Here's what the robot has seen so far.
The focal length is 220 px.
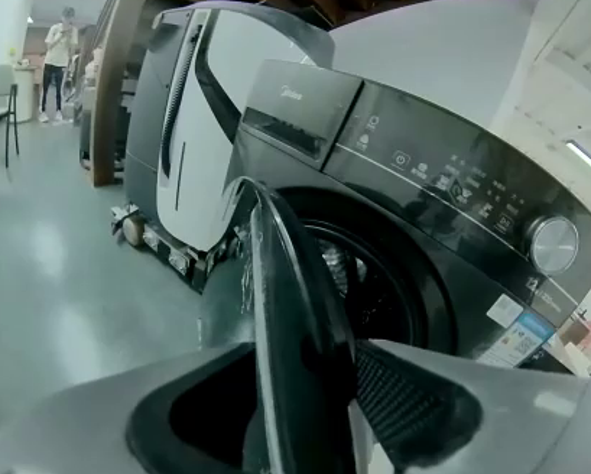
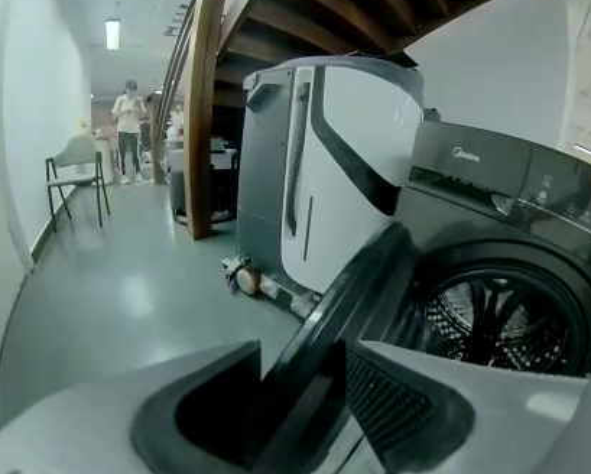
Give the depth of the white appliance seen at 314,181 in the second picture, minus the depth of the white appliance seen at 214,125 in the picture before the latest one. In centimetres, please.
11.7 centimetres
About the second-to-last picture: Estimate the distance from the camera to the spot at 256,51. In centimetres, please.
Roughly 47.2 centimetres
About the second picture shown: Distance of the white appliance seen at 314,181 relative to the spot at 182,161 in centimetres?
Roughly 124.7 centimetres
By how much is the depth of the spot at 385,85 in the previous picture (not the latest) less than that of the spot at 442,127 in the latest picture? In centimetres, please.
9.7 centimetres
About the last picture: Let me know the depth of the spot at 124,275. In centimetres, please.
Roughly 109.3 centimetres
